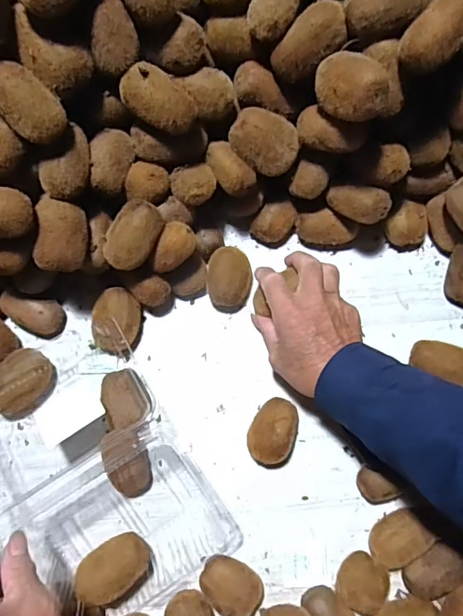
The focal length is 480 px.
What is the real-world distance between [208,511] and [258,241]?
29.2cm

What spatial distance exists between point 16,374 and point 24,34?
30.0 cm

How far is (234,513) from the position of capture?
0.472 meters

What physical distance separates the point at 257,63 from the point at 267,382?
0.309 m

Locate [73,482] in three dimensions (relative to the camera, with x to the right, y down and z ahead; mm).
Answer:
(-159, 176, 483)

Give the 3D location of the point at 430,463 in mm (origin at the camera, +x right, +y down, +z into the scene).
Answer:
(149, 116, 357)

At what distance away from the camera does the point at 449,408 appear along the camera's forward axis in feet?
1.219

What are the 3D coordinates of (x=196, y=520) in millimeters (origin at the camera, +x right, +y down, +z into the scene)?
(-34, 209, 470)

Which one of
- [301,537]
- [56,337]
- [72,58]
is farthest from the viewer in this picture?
[56,337]

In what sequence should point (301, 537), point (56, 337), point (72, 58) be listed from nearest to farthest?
point (72, 58)
point (301, 537)
point (56, 337)

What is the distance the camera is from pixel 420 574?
43.6 cm

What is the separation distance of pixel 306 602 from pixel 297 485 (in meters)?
0.100

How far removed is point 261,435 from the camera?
1.511ft

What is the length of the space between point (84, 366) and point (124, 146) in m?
0.228

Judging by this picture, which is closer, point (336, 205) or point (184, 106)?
point (184, 106)

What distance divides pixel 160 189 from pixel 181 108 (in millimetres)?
80

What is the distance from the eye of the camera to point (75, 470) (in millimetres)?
487

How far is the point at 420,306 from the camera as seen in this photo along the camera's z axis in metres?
0.531

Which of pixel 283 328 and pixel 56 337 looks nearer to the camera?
pixel 283 328

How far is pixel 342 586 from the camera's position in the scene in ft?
1.422

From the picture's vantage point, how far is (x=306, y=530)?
469mm

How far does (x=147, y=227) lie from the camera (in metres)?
0.442
